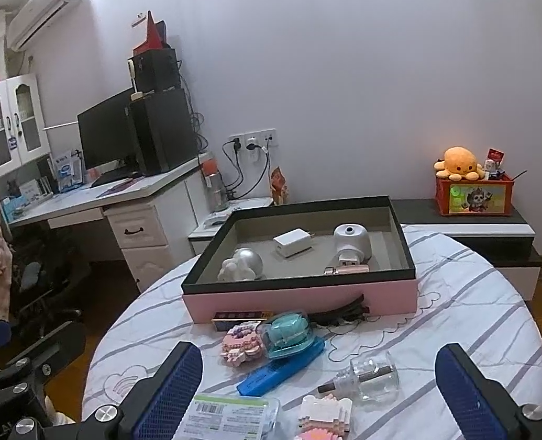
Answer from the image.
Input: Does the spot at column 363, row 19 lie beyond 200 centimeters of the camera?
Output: No.
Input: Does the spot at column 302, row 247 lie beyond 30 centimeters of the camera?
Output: Yes.
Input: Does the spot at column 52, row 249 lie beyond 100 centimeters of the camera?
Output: Yes.
